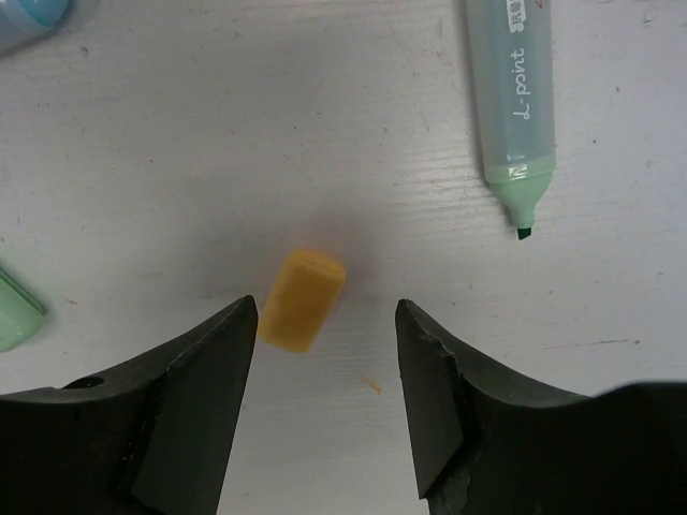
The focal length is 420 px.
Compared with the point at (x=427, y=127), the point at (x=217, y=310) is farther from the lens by 3.2 centimetres.
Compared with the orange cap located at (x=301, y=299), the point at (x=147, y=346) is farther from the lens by 2.7 centimetres.
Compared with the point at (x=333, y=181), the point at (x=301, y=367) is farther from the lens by 3.8 centimetres.
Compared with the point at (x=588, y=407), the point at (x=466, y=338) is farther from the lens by 14.6 centimetres.
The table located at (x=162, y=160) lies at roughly 15.0 centimetres from the camera.
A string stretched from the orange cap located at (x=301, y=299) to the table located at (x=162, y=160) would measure 7.1 centimetres.
